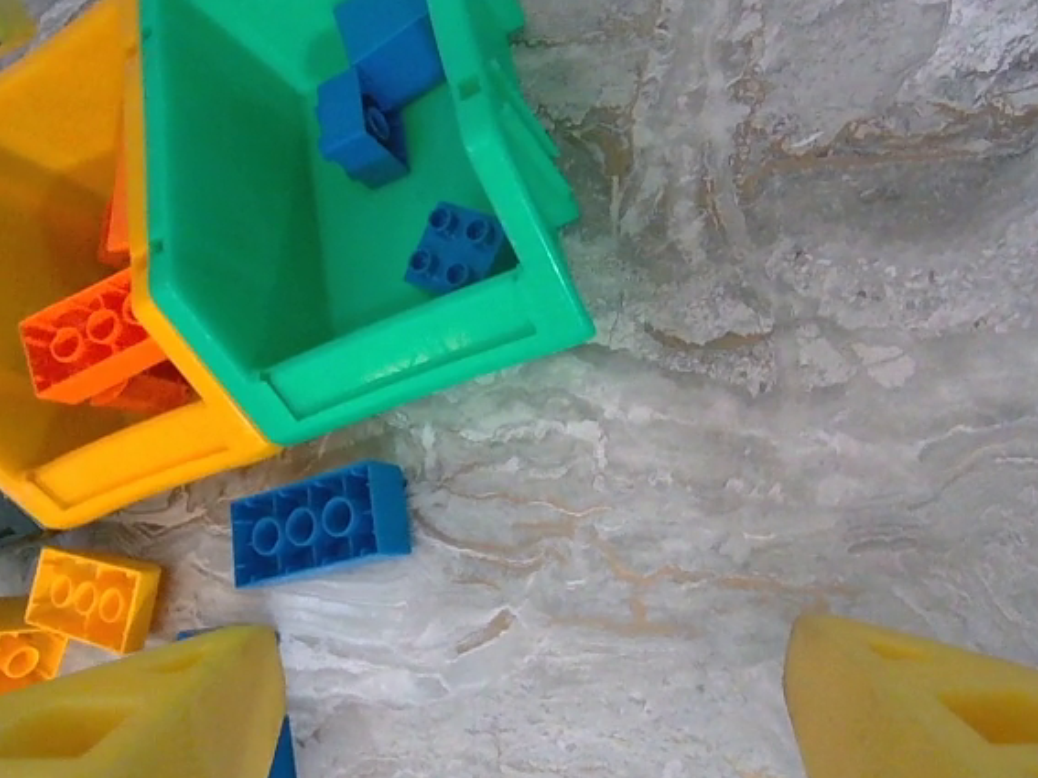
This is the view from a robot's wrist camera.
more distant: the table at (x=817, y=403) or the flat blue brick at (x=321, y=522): The flat blue brick.
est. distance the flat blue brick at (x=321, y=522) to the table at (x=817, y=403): 17 cm.
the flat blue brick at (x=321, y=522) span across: 3 cm.
